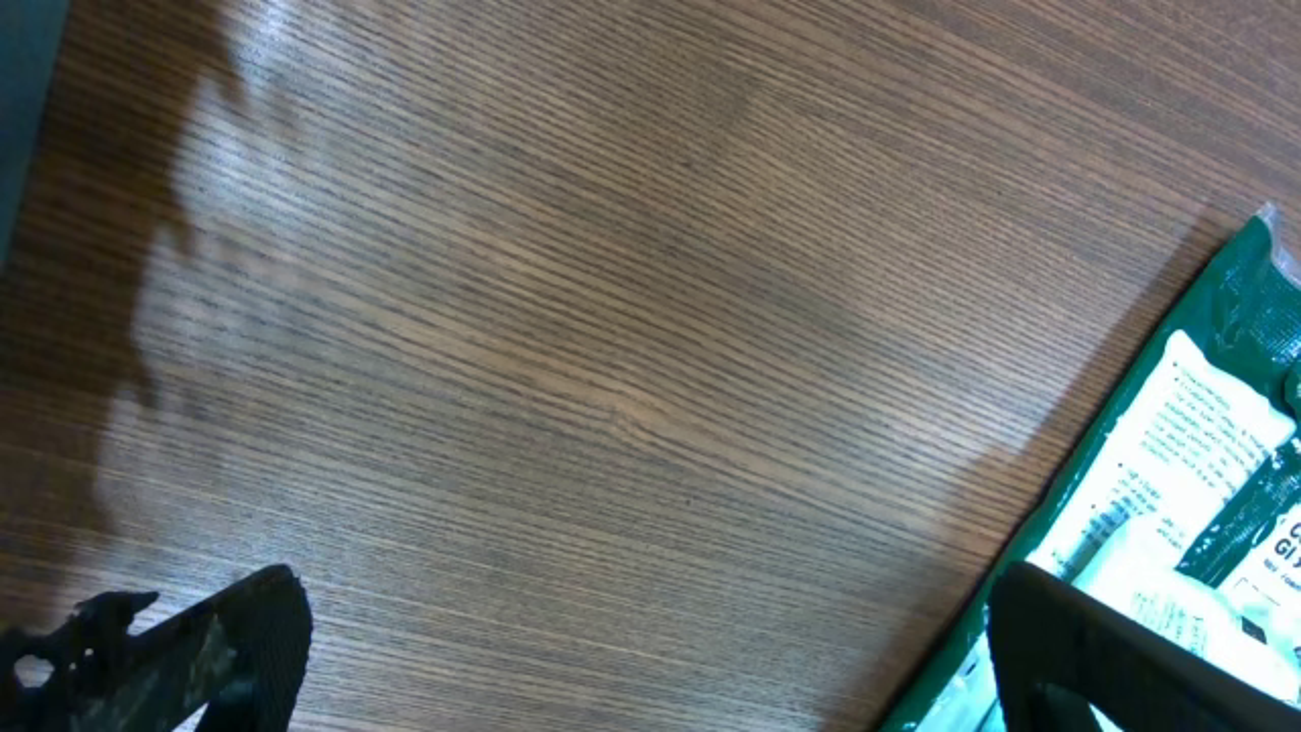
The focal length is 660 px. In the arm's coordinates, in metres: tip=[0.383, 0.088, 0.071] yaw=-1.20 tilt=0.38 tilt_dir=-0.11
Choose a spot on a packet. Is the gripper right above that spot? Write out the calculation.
Packet: at (1194, 425)
Spot straight below the gripper: (592, 457)
Error right in the image ≈ 0.183 m
Error up in the image ≈ 0.005 m
Image right, in the arm's axes = (cos(yaw), sin(yaw)) = (cos(-1.20), sin(-1.20)) = (0.362, -0.932)
Image up, in the arm's axes = (-sin(yaw), cos(yaw)) = (0.932, 0.362)
Move = error right × image right + error up × image up = 0.183 × (0.362, -0.932) + 0.005 × (0.932, 0.362) = (0.071, -0.169) m
Goal = tip + move = (0.383, 0.088) + (0.071, -0.169) = (0.454, -0.081) m
Length of the move = √(0.071² + (-0.169)²) = 0.183 m
Lined up (within 0.02 m)? 0.183 ≥ 0.02, so no
